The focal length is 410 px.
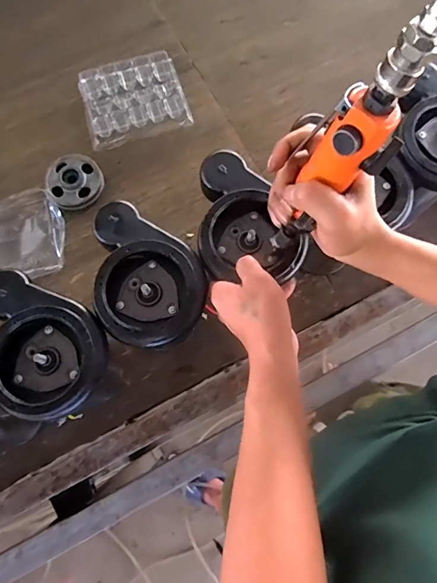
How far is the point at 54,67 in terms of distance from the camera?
2.561 feet

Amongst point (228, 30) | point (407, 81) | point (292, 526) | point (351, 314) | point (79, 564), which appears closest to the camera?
point (407, 81)

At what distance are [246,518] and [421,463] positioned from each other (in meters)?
0.145

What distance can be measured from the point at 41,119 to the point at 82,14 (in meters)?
0.226

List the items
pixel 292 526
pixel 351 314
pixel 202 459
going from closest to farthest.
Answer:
pixel 292 526 → pixel 202 459 → pixel 351 314

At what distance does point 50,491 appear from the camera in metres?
0.550

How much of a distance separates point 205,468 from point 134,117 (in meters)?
0.563

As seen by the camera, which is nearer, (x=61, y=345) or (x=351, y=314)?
(x=61, y=345)

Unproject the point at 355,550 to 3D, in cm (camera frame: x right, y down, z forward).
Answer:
(10.1, 18.9, 29.9)

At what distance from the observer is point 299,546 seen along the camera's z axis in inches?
10.99

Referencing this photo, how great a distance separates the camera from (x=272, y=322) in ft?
1.218

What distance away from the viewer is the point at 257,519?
28.3 centimetres

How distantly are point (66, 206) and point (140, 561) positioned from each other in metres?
1.109

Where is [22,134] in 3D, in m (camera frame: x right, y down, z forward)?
(-0.361, -0.290, 0.753)

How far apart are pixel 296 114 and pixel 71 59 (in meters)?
0.449

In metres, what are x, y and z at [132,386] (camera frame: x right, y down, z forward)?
(-0.126, 0.138, 0.593)

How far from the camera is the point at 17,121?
0.759 metres

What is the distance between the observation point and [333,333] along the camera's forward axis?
1.973 ft

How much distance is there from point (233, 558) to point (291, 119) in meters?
0.646

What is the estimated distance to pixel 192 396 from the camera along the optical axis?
1.923 ft

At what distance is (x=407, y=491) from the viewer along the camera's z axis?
11.94 inches

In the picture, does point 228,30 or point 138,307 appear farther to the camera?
point 228,30

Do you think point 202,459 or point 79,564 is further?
point 79,564
